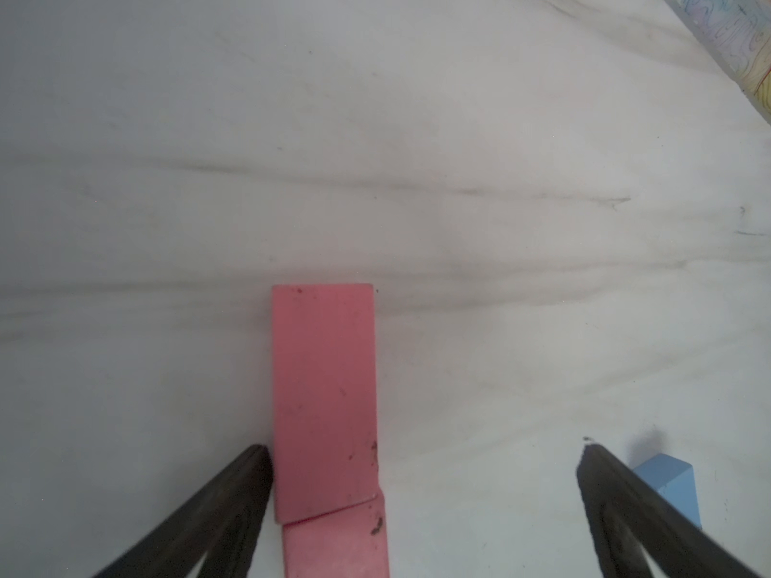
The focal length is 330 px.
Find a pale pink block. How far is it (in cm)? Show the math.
Pixel: (336, 545)
Opposite edges: (282, 542), (386, 535)
Size in the image = sqrt((386 - 282)^2 + (542 - 535)^2) = 104 px
Physical size: about 2.9 cm
Distance from the camera = focal length * physical size / size in the image = 330 * 2.9 / 104 = 9.2 cm
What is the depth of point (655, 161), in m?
0.181
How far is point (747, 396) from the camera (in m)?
0.208
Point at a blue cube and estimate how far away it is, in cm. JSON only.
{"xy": [663, 472], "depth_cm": 15.8}
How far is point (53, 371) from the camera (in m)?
0.080
